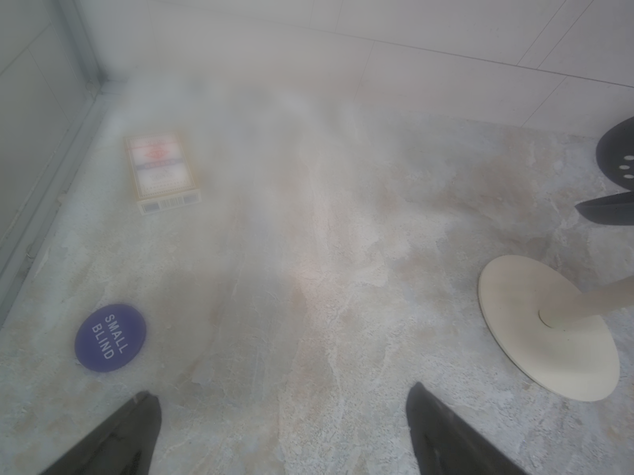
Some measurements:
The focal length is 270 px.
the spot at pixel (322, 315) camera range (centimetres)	23.4
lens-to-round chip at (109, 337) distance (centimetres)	17.7
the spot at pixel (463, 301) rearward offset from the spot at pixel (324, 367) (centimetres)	7.1
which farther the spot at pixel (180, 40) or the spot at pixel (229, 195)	spot at pixel (180, 40)
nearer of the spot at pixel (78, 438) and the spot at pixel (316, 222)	spot at pixel (78, 438)
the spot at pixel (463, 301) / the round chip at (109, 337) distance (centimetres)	31.4
